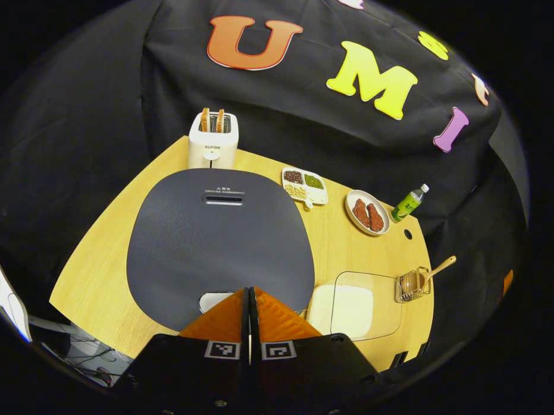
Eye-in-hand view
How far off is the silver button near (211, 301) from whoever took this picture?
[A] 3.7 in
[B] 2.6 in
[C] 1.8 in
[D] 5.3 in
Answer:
[D] 5.3 in
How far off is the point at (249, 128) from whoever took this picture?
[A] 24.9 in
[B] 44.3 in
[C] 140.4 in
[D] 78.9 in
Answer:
[A] 24.9 in
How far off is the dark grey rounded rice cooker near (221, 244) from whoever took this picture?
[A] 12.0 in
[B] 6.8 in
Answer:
[B] 6.8 in
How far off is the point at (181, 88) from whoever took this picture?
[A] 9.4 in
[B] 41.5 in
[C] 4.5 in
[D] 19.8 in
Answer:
[D] 19.8 in
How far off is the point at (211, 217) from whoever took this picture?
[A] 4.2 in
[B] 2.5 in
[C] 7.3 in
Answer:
[C] 7.3 in
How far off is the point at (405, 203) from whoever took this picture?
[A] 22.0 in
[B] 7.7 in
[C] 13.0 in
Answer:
[A] 22.0 in
